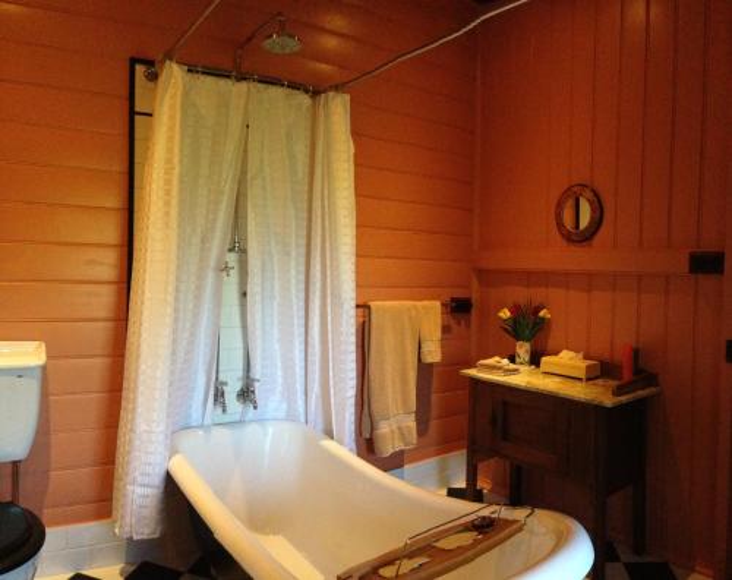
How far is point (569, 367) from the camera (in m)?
2.73
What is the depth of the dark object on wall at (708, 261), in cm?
242.8
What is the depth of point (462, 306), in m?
3.48
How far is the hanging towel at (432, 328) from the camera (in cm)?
324.6
